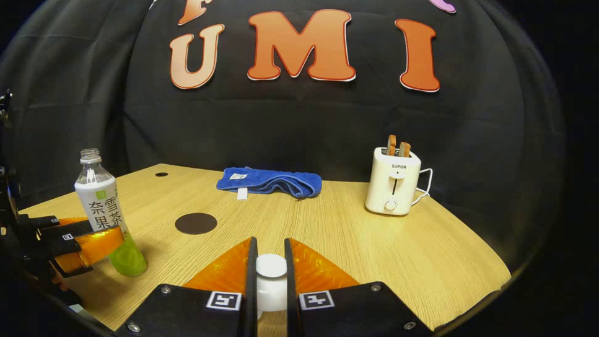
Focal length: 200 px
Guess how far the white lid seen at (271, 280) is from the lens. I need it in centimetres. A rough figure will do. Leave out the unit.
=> 10
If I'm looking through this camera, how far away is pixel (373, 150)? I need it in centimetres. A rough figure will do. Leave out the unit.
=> 60
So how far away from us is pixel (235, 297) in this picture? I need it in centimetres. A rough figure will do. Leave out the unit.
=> 7
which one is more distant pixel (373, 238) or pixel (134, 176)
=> pixel (134, 176)
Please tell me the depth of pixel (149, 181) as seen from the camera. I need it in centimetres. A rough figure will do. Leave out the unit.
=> 56
